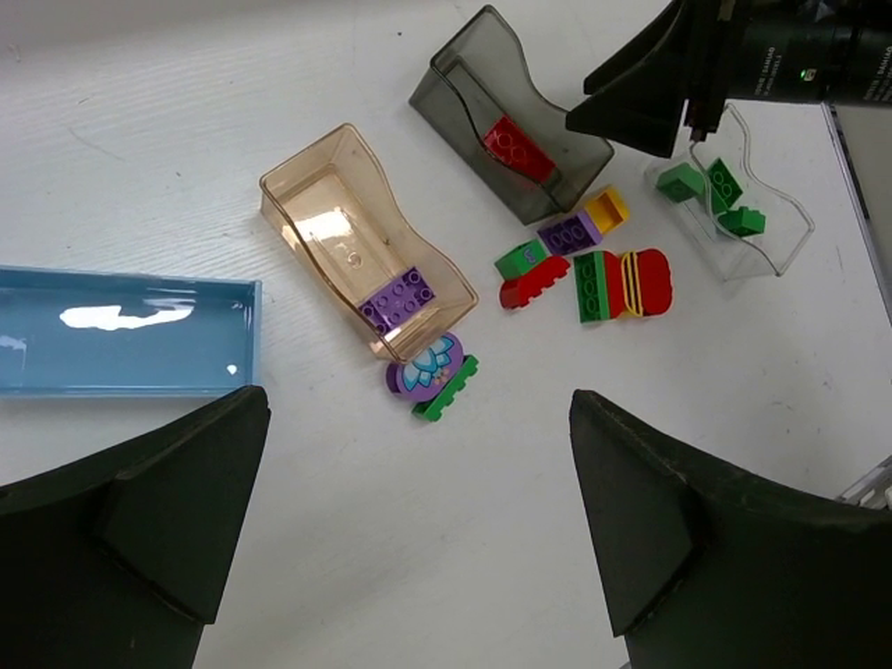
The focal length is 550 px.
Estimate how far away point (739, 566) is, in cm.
6.6
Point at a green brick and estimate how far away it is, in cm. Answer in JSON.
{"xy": [683, 181], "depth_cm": 53.7}
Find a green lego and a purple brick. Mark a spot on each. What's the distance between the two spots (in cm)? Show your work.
Green lego: pixel (521, 258), depth ≈ 46.7 cm
Purple brick: pixel (407, 293), depth ≈ 43.9 cm
Offset across the image ≈ 10.1 cm
Depth offset = 46.7 − 43.9 = 2.8 cm
Straight-line distance = √(offset across the image² + depth offset²) = √(10.1² + 2.8²) = 10.5 cm
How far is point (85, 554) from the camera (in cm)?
7.5
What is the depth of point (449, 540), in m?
0.465
